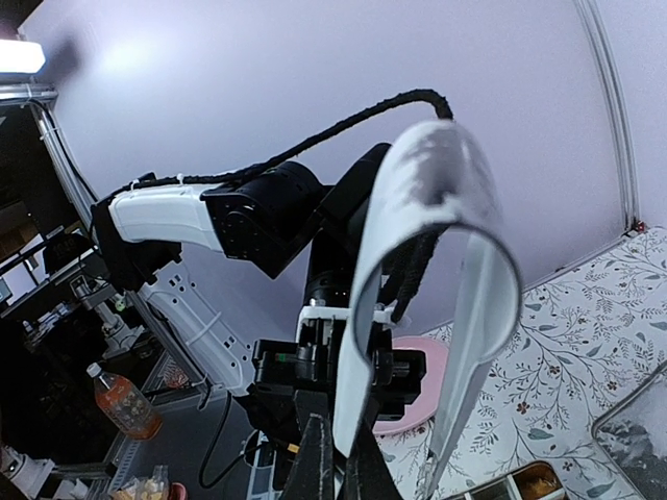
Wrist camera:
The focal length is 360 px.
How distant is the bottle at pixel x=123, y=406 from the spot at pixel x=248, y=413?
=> 37.0 centimetres
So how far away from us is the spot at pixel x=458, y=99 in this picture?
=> 53.0 centimetres
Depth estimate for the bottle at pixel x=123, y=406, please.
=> 59.7 centimetres
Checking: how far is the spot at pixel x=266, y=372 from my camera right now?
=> 18.4 centimetres
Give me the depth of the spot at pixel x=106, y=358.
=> 110.8 centimetres
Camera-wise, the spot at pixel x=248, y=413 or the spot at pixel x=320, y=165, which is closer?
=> The spot at pixel x=248, y=413
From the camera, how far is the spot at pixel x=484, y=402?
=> 43.1 centimetres
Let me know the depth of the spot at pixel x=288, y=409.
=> 43.4 centimetres
